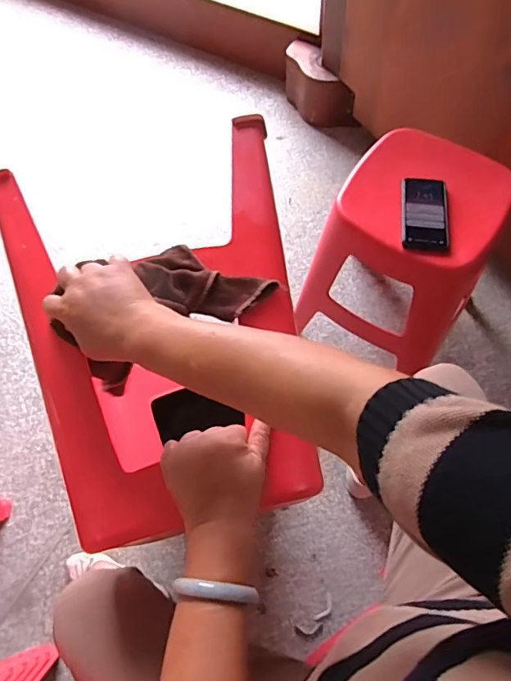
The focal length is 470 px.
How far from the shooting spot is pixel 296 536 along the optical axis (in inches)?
40.84

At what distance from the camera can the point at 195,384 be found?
403 millimetres

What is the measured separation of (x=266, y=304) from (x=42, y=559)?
0.891m

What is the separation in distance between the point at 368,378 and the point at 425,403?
0.144 feet

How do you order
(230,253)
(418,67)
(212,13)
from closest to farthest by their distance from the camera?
(230,253) < (418,67) < (212,13)

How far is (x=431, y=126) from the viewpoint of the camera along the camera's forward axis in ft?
4.090

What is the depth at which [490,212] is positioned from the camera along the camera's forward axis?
2.779 ft

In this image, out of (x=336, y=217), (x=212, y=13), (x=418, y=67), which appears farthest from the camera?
(x=212, y=13)

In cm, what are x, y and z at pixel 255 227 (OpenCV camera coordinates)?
(-0.1, -14.0, 57.9)

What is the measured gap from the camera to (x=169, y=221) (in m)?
1.427

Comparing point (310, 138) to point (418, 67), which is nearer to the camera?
point (418, 67)

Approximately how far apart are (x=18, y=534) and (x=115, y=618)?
658mm

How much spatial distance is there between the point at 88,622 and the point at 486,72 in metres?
1.286

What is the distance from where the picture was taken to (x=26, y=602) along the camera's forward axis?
1.020 meters

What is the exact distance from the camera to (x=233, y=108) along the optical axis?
1.663 m

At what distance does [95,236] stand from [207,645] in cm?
129.4

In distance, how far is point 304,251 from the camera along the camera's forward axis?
1.383 metres

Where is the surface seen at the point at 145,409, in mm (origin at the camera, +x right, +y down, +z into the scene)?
(-192, 120, 815)

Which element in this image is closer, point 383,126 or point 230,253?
point 230,253

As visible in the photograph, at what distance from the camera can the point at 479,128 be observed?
1.143 m

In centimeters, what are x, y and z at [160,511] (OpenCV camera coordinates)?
(-10.1, 18.2, 49.8)

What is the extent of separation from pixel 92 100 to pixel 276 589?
5.631 feet
